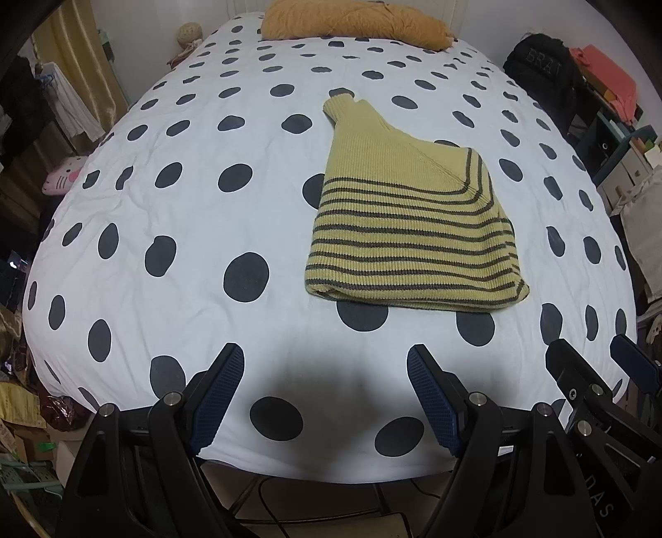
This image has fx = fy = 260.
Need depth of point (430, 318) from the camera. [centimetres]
Estimated at 29.8 centimetres.
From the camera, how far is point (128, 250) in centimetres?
The depth is 33.1 centimetres.
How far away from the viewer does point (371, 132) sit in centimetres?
34.7 centimetres or so.
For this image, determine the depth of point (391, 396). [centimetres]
Around 26.8 centimetres.
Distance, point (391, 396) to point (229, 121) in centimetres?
Close to 60.0 centimetres.
